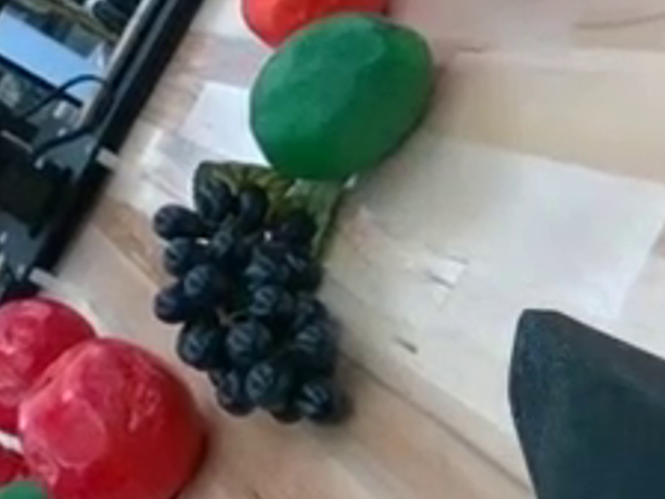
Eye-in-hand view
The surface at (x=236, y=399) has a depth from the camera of 379mm.
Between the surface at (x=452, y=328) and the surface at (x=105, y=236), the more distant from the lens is the surface at (x=105, y=236).
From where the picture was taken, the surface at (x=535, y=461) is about 107mm away.
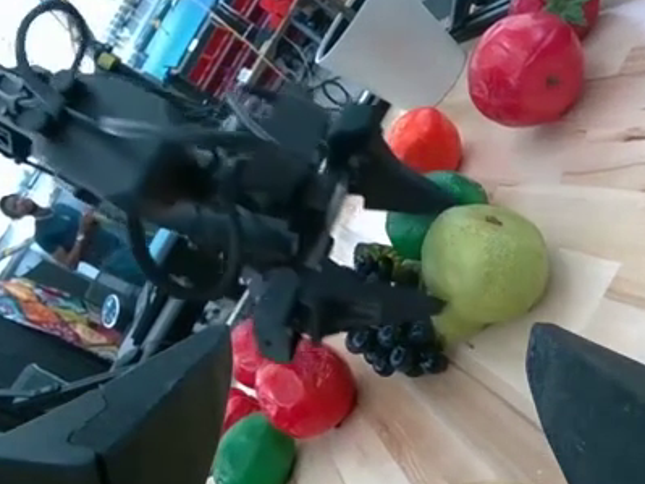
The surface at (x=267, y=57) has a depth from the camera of 6046mm.
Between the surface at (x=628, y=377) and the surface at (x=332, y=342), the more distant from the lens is the surface at (x=332, y=342).
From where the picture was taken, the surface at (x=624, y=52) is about 369mm away.
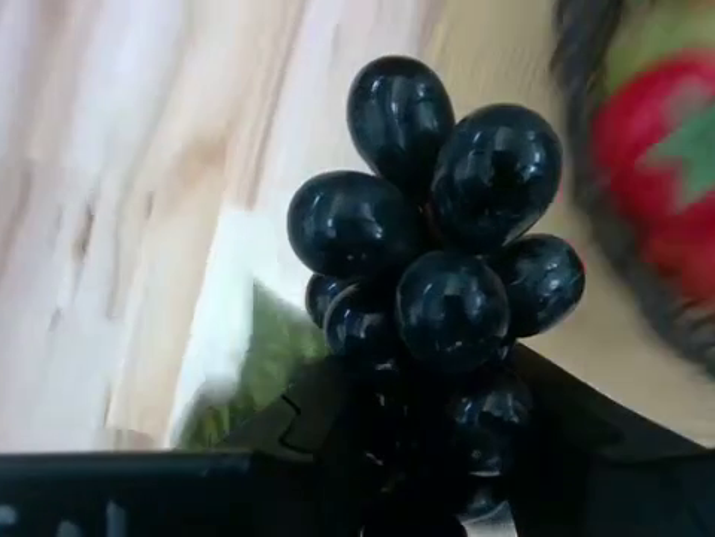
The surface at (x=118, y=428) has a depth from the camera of 300mm.
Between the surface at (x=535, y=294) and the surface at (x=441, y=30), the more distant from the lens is the surface at (x=441, y=30).
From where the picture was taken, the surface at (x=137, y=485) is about 37mm away.
